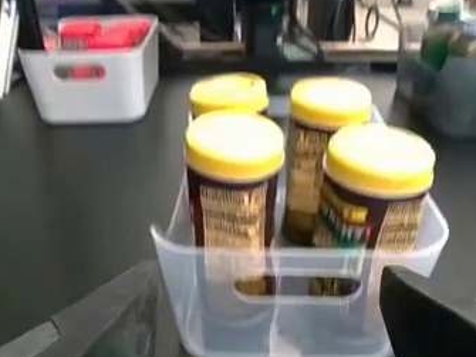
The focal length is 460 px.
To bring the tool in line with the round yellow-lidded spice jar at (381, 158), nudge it right.
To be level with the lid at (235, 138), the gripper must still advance 0.13 m.
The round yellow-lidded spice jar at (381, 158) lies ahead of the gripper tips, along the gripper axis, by 0.12 m.
